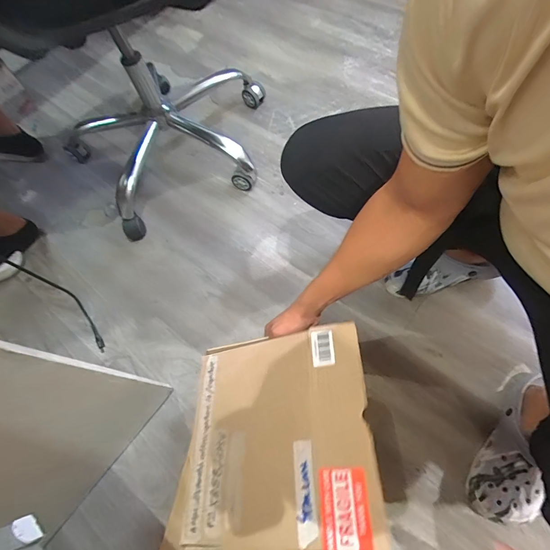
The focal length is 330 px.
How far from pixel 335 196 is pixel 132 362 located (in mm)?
561

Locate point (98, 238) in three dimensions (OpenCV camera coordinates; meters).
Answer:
(-0.446, -0.093, 0.845)

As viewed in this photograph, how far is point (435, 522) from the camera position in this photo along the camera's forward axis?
0.57 metres

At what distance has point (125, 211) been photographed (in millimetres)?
822

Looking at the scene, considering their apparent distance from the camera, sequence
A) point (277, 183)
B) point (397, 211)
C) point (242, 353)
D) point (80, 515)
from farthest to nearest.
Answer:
point (277, 183)
point (80, 515)
point (242, 353)
point (397, 211)

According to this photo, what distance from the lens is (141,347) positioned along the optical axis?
0.75 metres

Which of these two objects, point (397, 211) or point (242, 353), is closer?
point (397, 211)

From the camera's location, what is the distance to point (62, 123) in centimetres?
100.1

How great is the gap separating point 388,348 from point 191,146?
766mm

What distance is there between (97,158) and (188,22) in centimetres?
57.7

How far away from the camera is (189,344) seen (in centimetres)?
74.1

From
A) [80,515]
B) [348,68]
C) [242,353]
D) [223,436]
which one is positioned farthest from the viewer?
[348,68]

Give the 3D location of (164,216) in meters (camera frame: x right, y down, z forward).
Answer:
(-0.281, -0.149, 0.846)

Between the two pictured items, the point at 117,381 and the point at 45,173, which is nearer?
the point at 117,381

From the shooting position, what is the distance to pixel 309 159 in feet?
1.71

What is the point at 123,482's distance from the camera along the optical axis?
0.64 meters

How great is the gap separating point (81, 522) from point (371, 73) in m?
1.36

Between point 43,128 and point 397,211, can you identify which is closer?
point 397,211

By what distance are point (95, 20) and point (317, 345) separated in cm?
56.8

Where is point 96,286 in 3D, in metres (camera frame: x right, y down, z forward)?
(-0.422, 0.028, 0.786)

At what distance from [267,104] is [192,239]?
19.91 inches

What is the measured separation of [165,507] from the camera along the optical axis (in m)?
0.61

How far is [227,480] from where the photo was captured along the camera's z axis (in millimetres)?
431
